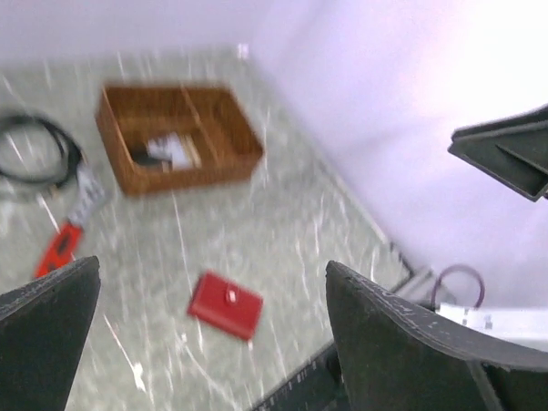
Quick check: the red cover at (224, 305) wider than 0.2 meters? nope
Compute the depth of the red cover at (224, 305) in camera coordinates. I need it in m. 0.598 meters
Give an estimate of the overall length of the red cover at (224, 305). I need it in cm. 10.8 centimeters
